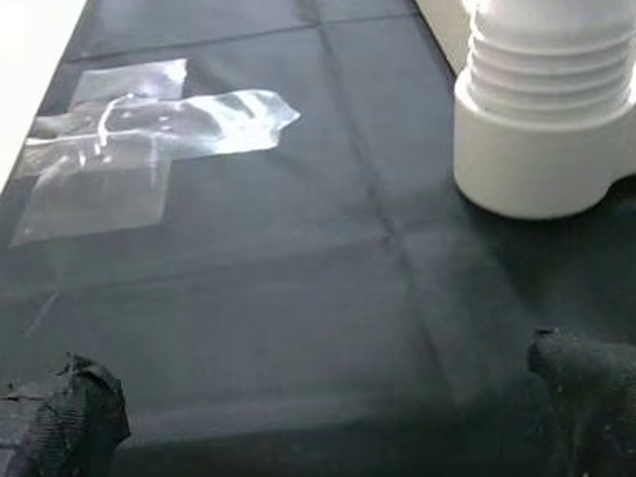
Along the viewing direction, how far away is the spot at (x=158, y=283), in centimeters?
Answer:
~19.5 centimeters
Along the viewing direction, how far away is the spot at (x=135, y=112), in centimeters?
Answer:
~28.4 centimeters
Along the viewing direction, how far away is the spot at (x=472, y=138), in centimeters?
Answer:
~20.1 centimeters
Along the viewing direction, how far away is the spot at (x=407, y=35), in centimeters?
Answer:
~31.8 centimeters
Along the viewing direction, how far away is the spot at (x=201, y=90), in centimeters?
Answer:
~29.4 centimeters
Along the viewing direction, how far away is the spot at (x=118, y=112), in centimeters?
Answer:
~28.5 centimeters
